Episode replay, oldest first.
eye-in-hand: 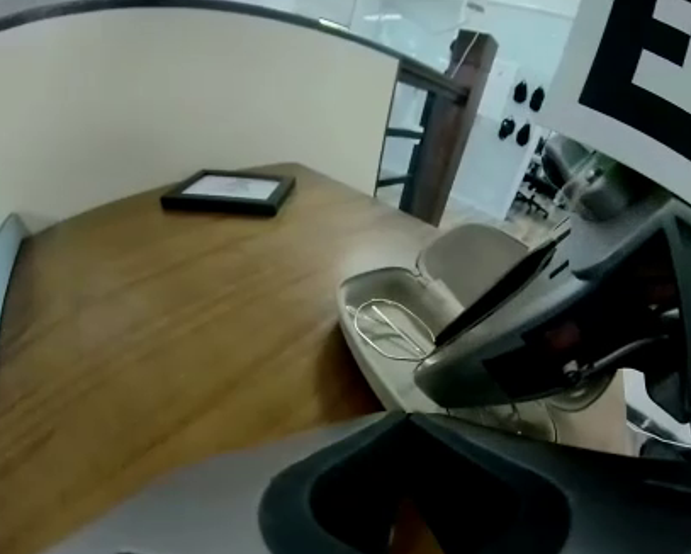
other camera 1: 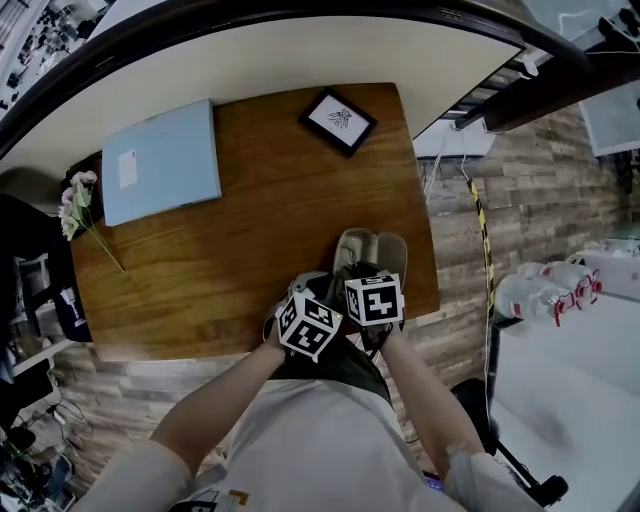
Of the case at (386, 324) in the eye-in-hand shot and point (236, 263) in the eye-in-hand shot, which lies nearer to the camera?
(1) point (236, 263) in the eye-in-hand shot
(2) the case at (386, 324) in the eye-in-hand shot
2
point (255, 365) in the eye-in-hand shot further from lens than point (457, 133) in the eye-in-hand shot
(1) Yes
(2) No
2
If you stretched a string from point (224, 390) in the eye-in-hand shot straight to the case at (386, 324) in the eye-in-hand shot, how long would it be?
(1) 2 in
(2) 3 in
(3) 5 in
3
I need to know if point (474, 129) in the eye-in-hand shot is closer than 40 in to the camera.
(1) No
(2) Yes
1
